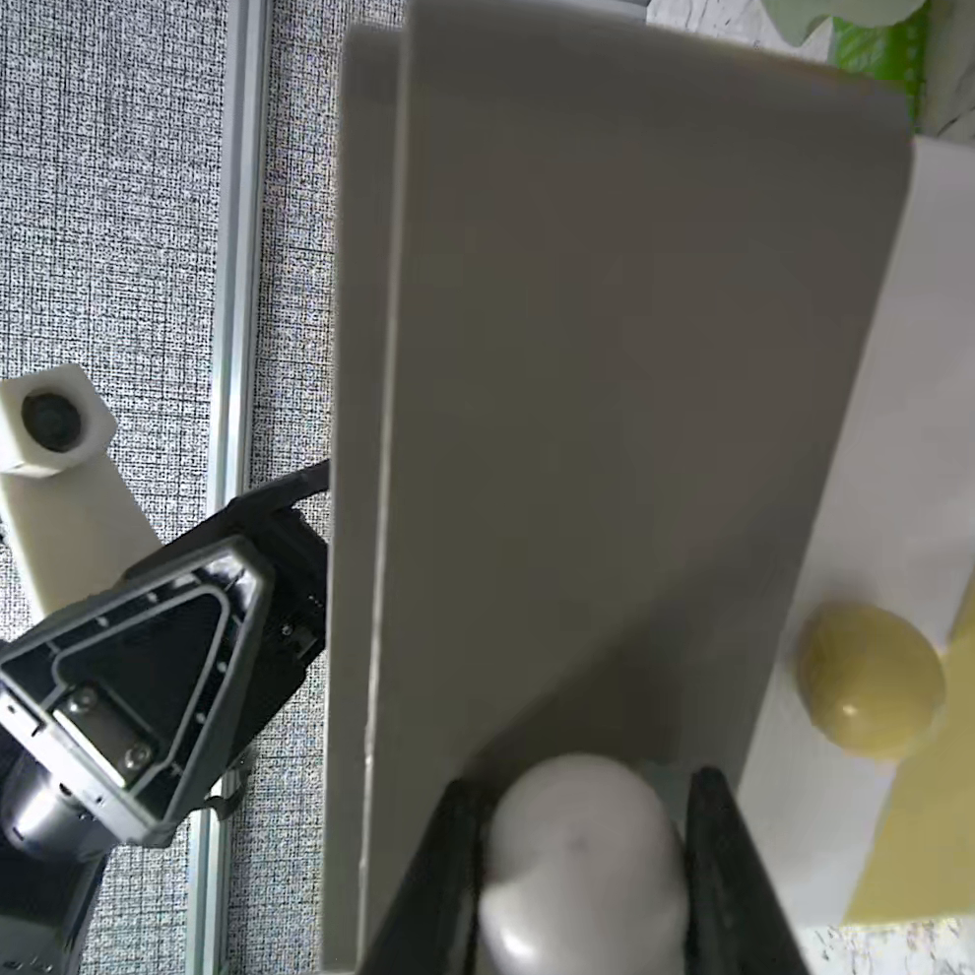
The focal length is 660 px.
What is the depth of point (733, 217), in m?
0.078
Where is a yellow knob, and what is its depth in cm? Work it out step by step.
Pixel: (870, 660)
Edge pixels: (840, 746), (898, 617)
Size in pixels = √((898 − 840)² + (746 − 617)²) = 141 px
Physical size ≈ 2.7 cm
Depth = focal length × physical size ÷ size in pixels = 660 × 2.7 ÷ 141 = 12.6 cm
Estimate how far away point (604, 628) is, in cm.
9.4
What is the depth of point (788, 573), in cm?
9.7
